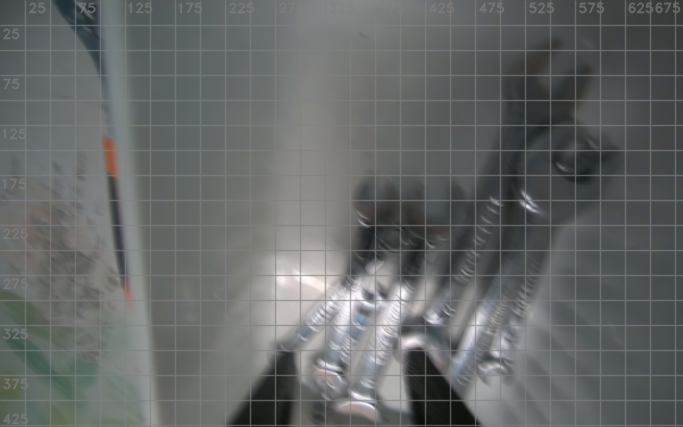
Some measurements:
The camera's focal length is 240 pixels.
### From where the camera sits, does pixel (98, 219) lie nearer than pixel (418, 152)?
No.

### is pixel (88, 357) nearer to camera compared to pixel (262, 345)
No.

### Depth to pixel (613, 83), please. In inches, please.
3.7 in.

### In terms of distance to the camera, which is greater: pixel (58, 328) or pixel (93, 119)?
Pixel (58, 328).

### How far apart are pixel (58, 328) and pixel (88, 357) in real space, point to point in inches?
1.1 in.

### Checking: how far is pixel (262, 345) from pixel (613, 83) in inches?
7.9 in.

